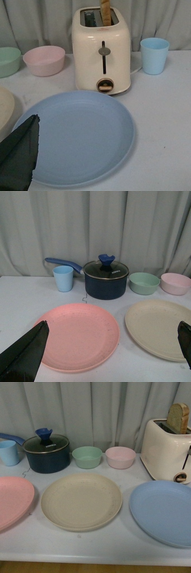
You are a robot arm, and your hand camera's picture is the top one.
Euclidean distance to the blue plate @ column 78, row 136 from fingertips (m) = 0.347
